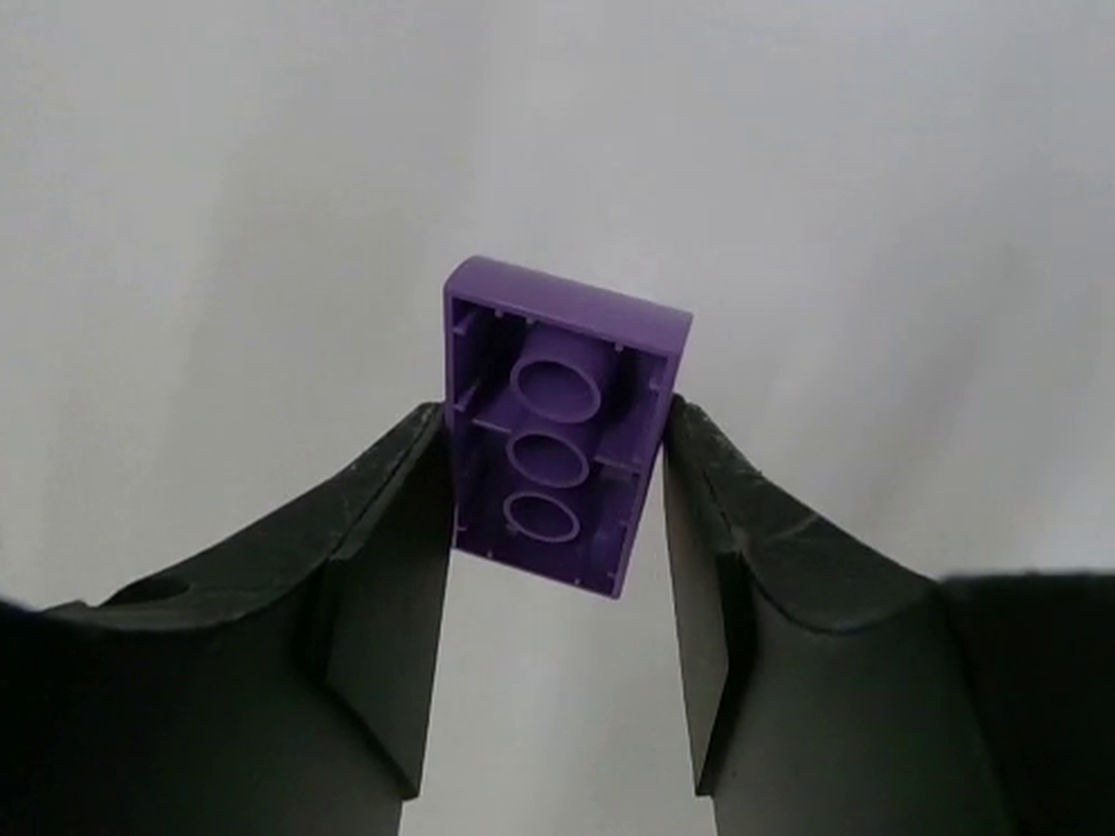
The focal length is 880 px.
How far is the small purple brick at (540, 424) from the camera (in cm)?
12.7
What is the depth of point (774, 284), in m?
0.214
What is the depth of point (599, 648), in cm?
25.7
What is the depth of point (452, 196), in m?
0.235
